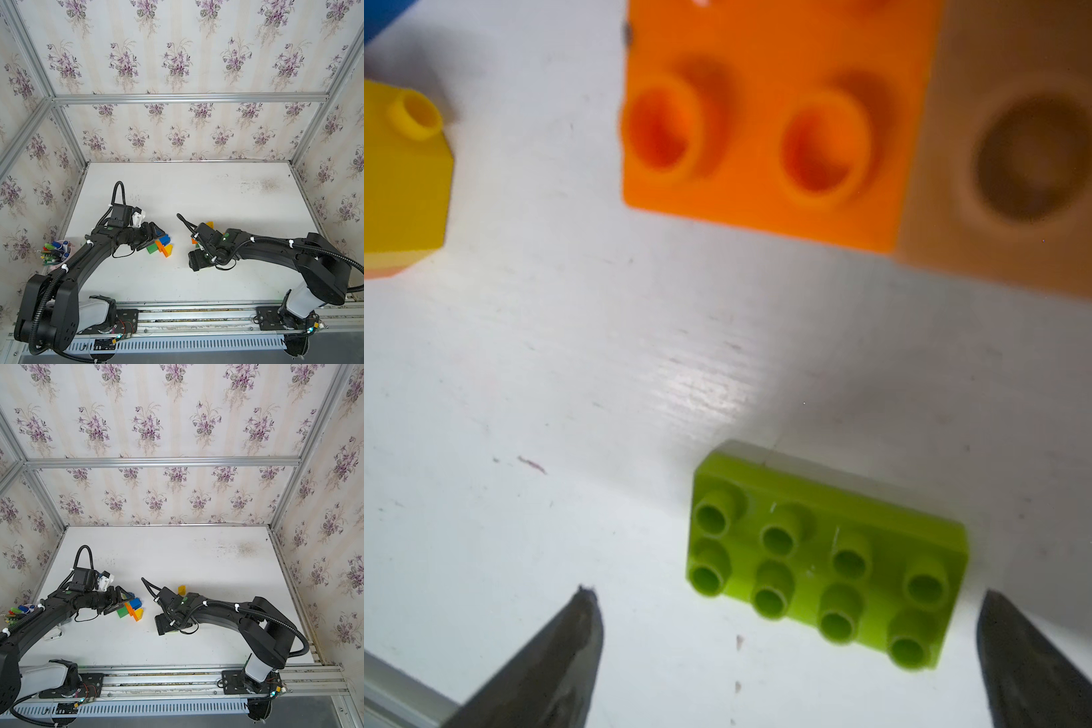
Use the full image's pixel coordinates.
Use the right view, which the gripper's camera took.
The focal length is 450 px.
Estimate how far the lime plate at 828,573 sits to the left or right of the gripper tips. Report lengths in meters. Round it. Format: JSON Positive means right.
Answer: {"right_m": 0.01}
